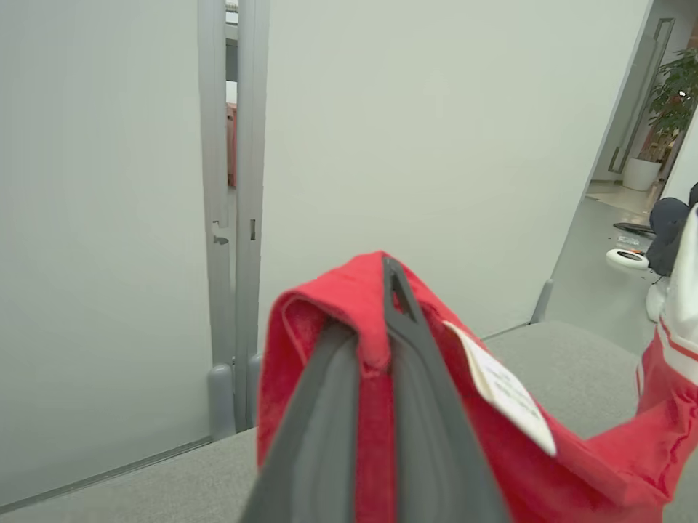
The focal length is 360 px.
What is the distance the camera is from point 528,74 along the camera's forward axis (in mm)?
697

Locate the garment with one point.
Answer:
(589, 464)

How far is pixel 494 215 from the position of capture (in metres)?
0.82

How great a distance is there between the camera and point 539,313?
112.9cm

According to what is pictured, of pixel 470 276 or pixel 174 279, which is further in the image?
pixel 470 276

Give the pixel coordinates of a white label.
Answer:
[502,393]

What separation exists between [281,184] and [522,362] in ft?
1.48

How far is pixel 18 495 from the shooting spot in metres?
0.53

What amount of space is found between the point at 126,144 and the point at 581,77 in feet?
3.06

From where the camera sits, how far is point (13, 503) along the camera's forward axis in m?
0.53

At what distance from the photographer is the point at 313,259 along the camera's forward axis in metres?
0.63

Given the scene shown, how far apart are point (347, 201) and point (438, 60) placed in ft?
0.94

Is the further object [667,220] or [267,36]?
[667,220]

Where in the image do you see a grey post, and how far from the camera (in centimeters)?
[249, 184], 52.0 centimeters

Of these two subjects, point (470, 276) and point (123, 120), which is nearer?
point (123, 120)

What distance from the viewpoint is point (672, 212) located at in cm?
160.1

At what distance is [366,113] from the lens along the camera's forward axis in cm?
56.0

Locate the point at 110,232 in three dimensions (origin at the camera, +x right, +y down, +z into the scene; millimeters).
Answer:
(-305, -37, 457)

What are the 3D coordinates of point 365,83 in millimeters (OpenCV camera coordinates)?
(25, -277, 539)

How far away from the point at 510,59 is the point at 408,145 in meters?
0.28
